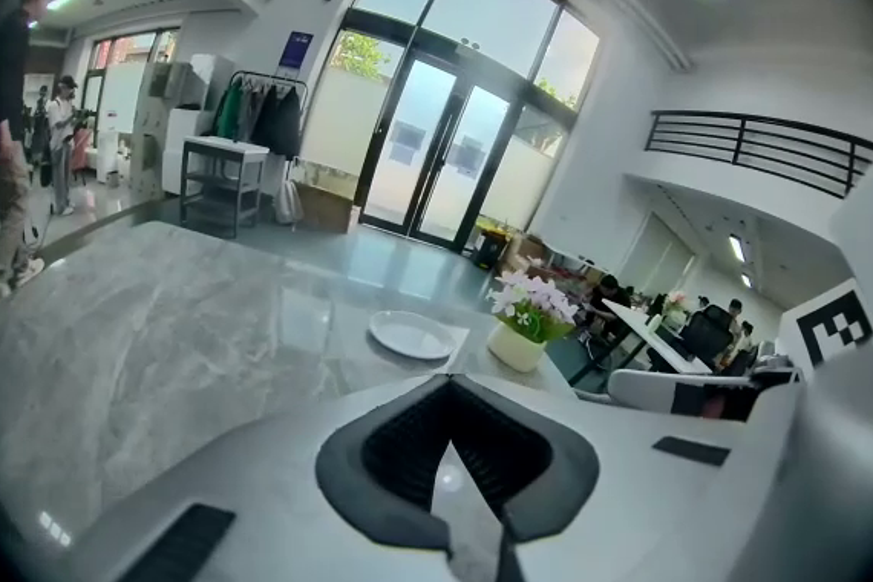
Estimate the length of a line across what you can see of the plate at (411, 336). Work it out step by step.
Actual size ≈ 17.6 cm
Edges: (371, 321), (453, 349)
Size in the image = √((453 − 371)² + (349 − 321)²) = 87 px
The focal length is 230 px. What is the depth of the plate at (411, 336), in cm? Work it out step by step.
Distance from the camera = focal length × actual size ÷ size in the image = 230 × 17.6 ÷ 87 = 46.5 cm
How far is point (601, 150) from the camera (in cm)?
290.3
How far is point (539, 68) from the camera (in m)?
2.553
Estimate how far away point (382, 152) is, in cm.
275.6
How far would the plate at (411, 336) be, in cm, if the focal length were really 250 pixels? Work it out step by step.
Distance from the camera = focal length × actual size ÷ size in the image = 250 × 17.6 ÷ 87 = 50.6 cm
